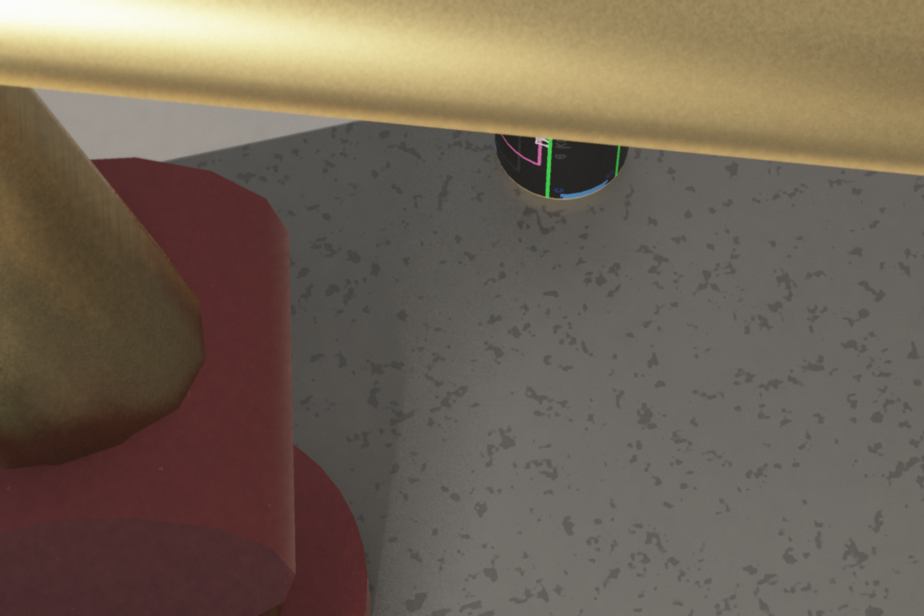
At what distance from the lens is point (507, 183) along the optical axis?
0.928m

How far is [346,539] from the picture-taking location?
825mm

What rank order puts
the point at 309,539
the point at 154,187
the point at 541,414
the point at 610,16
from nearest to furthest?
the point at 610,16
the point at 154,187
the point at 309,539
the point at 541,414

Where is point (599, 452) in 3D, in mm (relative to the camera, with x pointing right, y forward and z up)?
(51, 877, -54)

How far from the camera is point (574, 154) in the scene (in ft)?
2.918

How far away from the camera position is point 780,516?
865 mm

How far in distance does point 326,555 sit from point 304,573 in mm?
10

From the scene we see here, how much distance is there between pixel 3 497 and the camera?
0.625m

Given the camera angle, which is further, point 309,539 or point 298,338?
point 298,338

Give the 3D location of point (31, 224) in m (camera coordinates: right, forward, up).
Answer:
(-0.100, 0.548, 0.019)

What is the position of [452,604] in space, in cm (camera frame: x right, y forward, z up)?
(-0.3, 85.0, -10.7)

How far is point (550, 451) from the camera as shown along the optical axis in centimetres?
87.7

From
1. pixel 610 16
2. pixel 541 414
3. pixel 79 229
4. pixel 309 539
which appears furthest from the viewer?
pixel 541 414

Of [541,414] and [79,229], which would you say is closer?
[79,229]

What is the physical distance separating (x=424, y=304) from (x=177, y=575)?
26.7cm

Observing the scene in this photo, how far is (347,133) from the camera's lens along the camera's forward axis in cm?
93.9

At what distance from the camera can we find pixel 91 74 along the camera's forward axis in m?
0.457

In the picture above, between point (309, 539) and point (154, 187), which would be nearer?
point (154, 187)

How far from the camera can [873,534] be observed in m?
0.862

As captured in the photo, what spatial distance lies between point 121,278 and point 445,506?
0.973 ft

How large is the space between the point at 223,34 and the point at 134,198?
216 millimetres

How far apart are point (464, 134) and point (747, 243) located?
121mm

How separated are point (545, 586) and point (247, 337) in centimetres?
23.1
